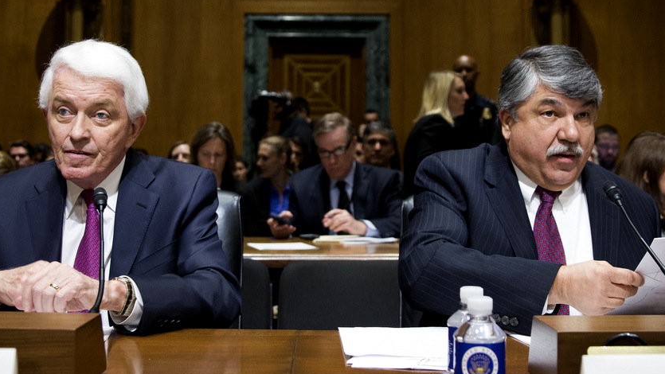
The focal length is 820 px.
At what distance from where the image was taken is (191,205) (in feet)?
5.95

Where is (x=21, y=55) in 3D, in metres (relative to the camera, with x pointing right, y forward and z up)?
(-2.80, 7.34, 1.18)

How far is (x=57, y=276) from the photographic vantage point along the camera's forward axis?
1.36 metres

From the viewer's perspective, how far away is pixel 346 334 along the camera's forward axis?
4.82 feet

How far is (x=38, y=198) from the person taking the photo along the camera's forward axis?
1777 mm

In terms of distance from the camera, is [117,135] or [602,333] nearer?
[602,333]

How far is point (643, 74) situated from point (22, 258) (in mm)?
6867

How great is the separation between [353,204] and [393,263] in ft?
4.61

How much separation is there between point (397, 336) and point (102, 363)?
541 mm

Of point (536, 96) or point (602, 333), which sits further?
point (536, 96)

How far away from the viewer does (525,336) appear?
1.51 m

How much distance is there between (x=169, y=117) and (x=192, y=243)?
5779 millimetres

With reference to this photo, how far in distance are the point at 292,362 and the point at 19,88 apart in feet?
22.3

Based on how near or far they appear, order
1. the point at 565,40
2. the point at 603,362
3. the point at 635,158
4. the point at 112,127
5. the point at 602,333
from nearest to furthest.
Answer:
1. the point at 603,362
2. the point at 602,333
3. the point at 112,127
4. the point at 635,158
5. the point at 565,40

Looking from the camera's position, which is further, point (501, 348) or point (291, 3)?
point (291, 3)

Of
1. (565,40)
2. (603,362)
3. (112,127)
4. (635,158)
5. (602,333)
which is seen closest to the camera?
(603,362)

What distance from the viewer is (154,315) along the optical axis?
58.4 inches

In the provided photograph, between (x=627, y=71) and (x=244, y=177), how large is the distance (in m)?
3.68

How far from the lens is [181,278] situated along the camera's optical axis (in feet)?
5.22

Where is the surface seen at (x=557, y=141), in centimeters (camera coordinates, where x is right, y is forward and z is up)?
(49, 178, 10)

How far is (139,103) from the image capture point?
1.85m

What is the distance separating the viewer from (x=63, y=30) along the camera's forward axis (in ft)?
24.0

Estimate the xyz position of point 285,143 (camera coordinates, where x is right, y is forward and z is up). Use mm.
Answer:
(-291, 5034, 265)
